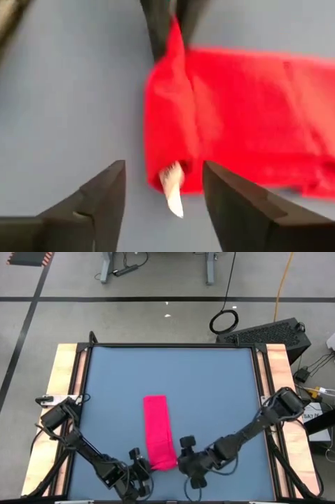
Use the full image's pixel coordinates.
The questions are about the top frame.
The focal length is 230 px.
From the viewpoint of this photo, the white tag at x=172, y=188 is fourteen centimetres away.
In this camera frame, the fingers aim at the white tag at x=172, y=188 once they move down.
